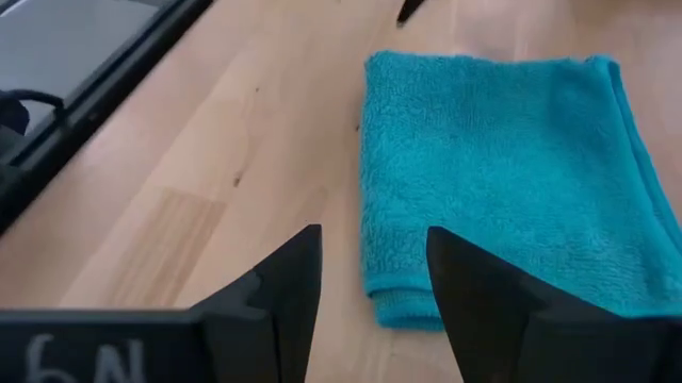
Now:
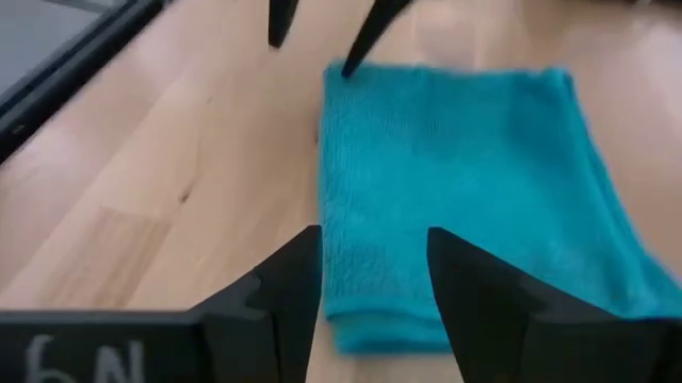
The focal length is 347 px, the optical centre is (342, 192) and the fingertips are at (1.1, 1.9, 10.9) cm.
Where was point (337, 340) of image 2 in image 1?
[377, 314]
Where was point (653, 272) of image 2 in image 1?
out of view
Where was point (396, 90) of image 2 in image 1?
[436, 80]
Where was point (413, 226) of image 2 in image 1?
[451, 211]
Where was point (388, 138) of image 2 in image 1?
[428, 127]
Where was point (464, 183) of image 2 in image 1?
[501, 171]
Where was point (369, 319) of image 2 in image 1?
[407, 297]
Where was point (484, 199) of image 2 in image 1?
[521, 189]
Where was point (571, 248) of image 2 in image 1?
[608, 236]
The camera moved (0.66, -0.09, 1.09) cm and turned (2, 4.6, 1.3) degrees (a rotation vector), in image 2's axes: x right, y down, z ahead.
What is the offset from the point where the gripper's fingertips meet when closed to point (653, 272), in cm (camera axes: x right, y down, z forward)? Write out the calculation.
Match in image 1: out of view, so can't triangulate
Estimated depth ≈ 15.1 cm
Right of the camera ≈ 13.7 cm
Down from the camera ≈ 3.6 cm
From the fingertips = (right, down, depth) − fingertips = (13.7, 3.6, 15.1) − (1.1, 1.9, 10.9) = (12.6, 1.7, 4.2) cm
If I closed now, would that point be between the fingertips? no
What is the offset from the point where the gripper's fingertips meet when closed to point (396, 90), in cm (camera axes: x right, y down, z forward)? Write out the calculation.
Match in image 1: (436, 80)
Lens distortion: small
Without the rotation = (436, 80) rotated by (-2, -4.6, -1.3) degrees = (404, 93)
Disparity in x = 404 − 396 = 8 px, too small to triangulate
Estimated depth ≈ 19.9 cm
Right of the camera = (x − centre x) × depth / focal length = (396 − 342) × 19.9 / 347 = 3.1 cm
Down from the camera = (y − centre y) × depth / focal length = (90 − 192) × 19.9 / 347 = -5.8 cm
From the fingertips = (right, down, depth) − fingertips = (3.1, -5.8, 19.9) − (1.1, 1.9, 10.9) = (2.0, -7.7, 9.0) cm
If I closed now, would that point be between the fingertips? no
